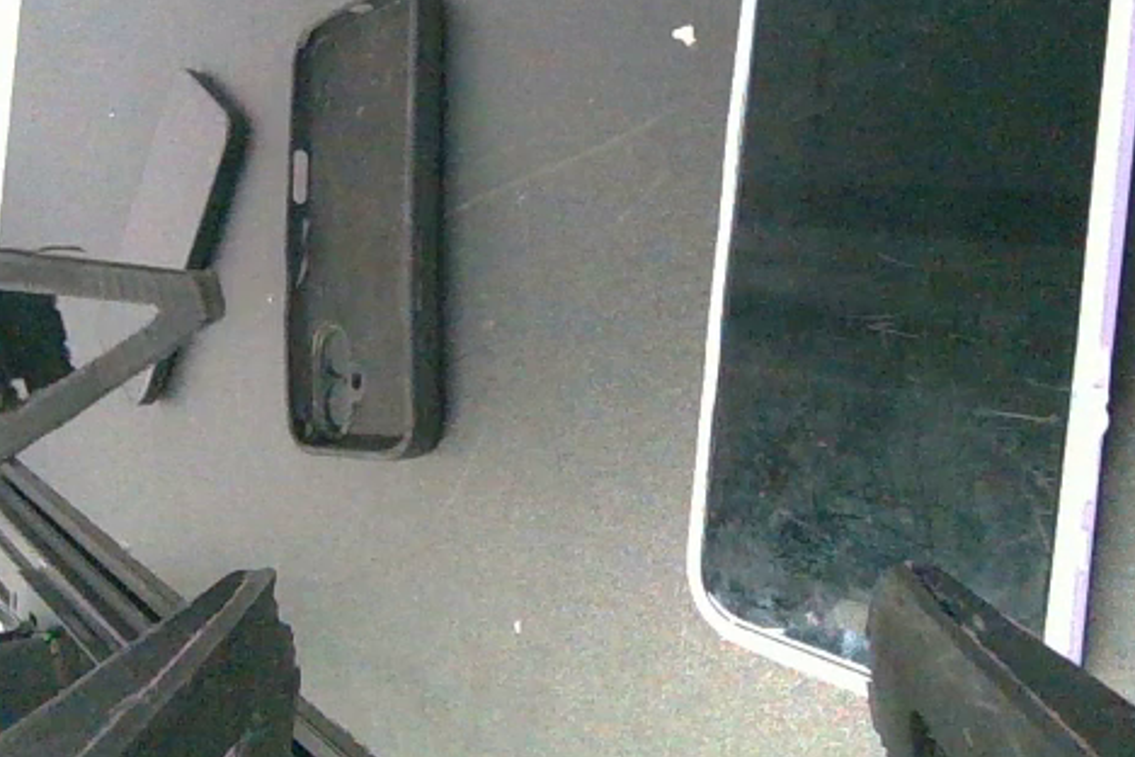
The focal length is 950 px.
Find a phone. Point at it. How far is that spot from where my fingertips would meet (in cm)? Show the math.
Where the fingertips would meet: at (582, 615), depth: about 9.6 cm
Phone: at (939, 69), depth: about 17.2 cm
Ahead = object depth - fingertip depth = 17.2 - 9.6 = 7.6 cm
Right of the fingertips: about 6.7 cm
Down from the fingertips: about -7.2 cm
Total distance = sqrt(ahead^2 + right^2 + down^2) = sqrt(7.6^2 + 6.7^2 + (-7.2)^2) = 12.4 cm
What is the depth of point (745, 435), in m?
0.196
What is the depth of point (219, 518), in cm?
39.0
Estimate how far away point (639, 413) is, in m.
0.233
